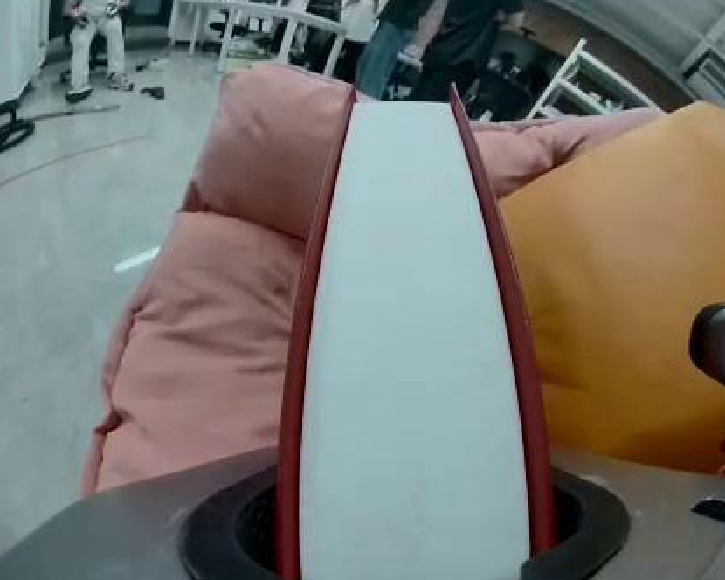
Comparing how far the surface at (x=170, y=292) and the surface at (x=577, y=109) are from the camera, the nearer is the surface at (x=170, y=292).
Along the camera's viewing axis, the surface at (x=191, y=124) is 129.2 cm out.
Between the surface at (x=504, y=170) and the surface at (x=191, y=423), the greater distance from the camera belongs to the surface at (x=504, y=170).
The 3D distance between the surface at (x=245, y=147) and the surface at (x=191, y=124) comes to 160.2 cm.
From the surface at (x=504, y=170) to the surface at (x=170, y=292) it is 36.7 cm.
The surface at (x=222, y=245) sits 24.5 cm from the camera.
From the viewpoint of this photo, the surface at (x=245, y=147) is 22.8 cm away.
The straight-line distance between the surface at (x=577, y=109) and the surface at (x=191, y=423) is 418.6 cm.
